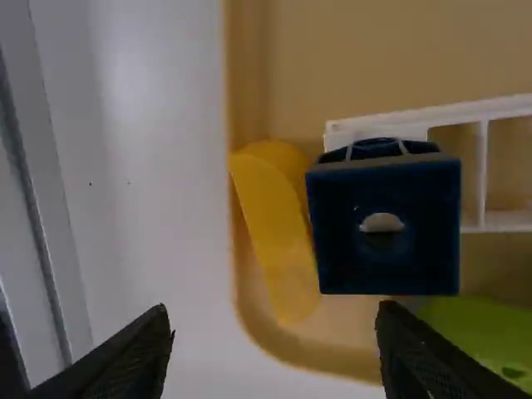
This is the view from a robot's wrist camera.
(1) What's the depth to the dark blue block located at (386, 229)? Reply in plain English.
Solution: The camera is 9.7 cm from the dark blue block located at (386, 229).
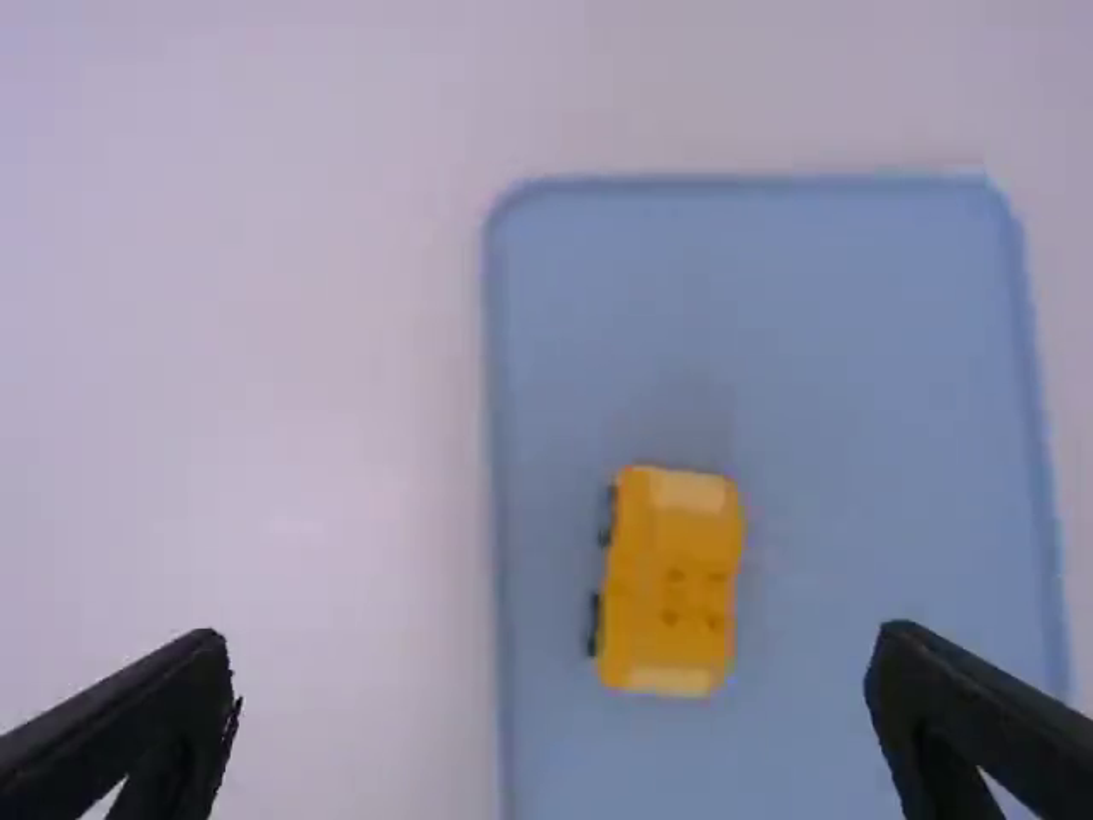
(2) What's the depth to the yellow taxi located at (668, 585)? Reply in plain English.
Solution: The camera is 26.4 cm from the yellow taxi located at (668, 585).
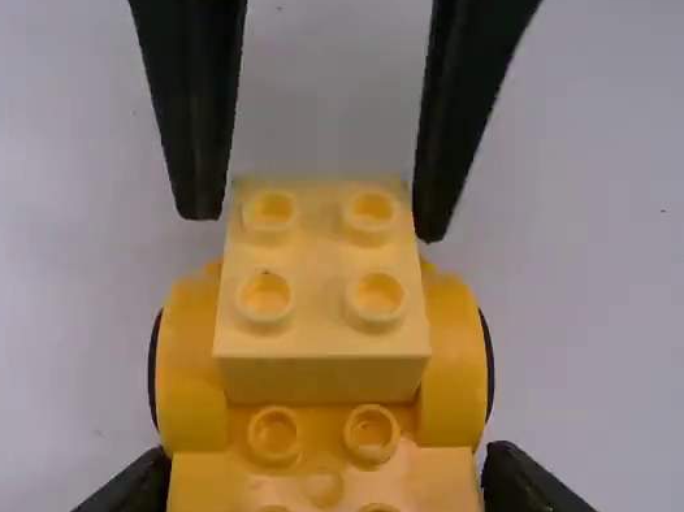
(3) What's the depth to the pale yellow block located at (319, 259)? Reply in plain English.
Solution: The camera is 8.4 cm from the pale yellow block located at (319, 259).
